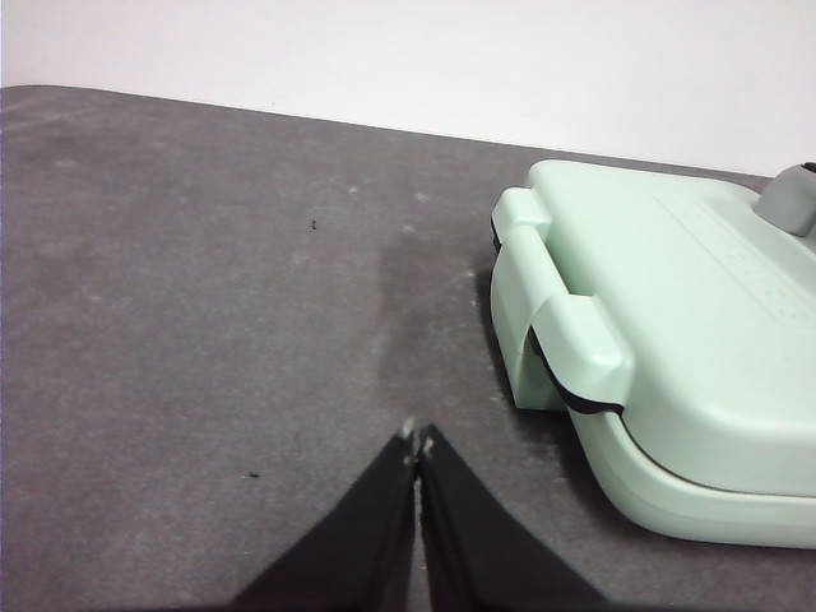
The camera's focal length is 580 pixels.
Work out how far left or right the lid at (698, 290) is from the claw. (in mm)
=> 127 mm to the right
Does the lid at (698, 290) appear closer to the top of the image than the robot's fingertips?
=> yes
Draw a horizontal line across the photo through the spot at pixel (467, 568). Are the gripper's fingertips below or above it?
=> above
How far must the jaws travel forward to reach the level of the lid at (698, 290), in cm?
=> 14.6 cm
